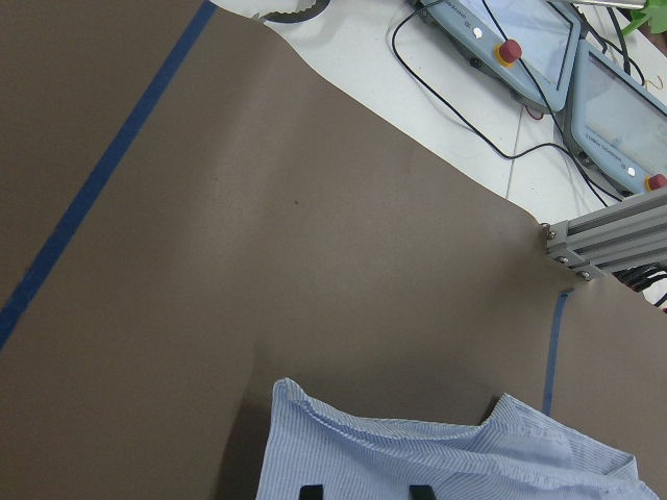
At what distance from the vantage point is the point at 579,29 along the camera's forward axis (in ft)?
2.632

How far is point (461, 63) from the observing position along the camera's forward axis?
2.238 ft

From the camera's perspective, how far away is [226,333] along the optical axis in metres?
0.311

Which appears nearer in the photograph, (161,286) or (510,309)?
(161,286)

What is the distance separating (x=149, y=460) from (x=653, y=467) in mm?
490

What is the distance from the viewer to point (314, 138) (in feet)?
1.272

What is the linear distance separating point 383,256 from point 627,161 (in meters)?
0.592

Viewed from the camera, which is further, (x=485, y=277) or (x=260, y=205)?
(x=485, y=277)

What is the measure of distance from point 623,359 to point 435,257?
10.28 inches

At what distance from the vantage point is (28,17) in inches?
11.92

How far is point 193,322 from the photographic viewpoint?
302 mm

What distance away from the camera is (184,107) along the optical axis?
0.339 meters

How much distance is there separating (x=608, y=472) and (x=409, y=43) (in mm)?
538

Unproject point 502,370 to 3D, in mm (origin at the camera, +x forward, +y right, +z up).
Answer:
(421, 146, -102)

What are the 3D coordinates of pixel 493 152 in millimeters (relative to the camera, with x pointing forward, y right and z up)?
(664, 218, 137)

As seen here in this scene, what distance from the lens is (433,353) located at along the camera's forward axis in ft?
1.272

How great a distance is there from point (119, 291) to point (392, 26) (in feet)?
1.680

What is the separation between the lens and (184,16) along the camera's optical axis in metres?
0.359

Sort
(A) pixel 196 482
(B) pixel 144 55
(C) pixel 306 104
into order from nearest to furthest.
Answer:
(A) pixel 196 482 < (B) pixel 144 55 < (C) pixel 306 104

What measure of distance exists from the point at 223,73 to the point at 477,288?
0.909 feet

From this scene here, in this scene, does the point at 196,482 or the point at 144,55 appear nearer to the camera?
the point at 196,482

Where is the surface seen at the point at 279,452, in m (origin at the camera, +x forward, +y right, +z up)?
(0.283, -0.032, -0.117)

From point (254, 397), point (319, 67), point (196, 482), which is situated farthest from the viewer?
point (319, 67)
